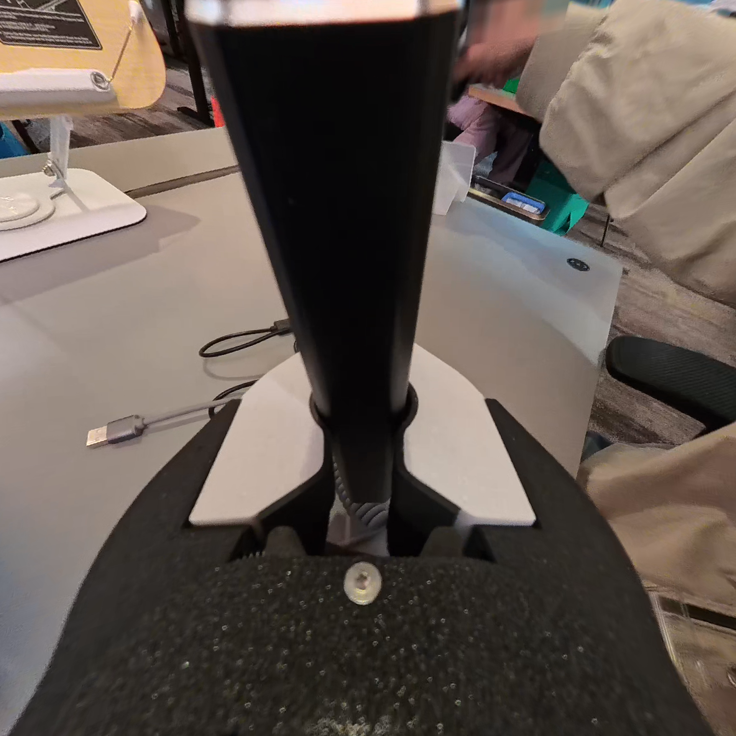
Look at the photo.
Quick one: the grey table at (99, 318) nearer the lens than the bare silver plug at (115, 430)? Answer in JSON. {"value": false}
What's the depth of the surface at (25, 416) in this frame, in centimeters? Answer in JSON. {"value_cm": 20.9}
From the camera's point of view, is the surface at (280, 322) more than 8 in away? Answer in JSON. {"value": true}
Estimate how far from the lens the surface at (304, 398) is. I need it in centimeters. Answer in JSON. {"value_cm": 9.4}
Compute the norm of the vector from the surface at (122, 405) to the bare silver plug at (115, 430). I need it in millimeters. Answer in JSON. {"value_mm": 25}
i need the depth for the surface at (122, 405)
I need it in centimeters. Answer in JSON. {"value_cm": 22.5}
